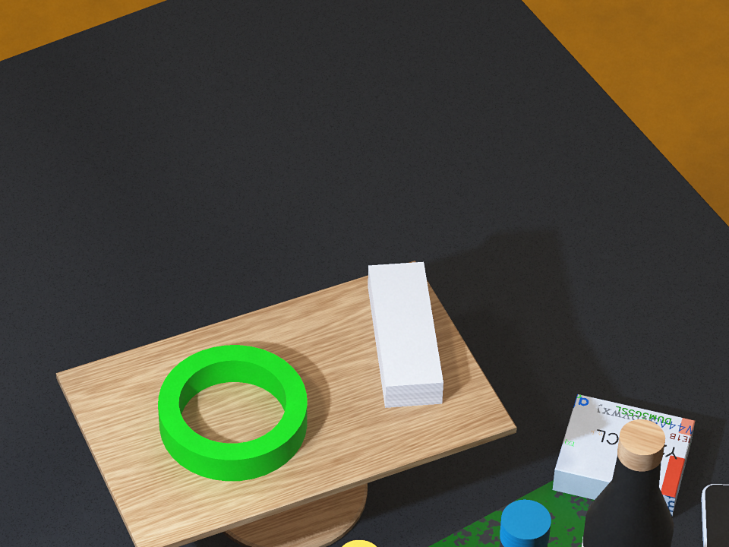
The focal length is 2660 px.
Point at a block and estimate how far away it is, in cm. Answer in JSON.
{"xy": [405, 335], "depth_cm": 192.8}
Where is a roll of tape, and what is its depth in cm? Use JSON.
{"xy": [234, 454], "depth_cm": 185.1}
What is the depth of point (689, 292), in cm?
213.7
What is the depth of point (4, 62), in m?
2.30
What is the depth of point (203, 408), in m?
1.91
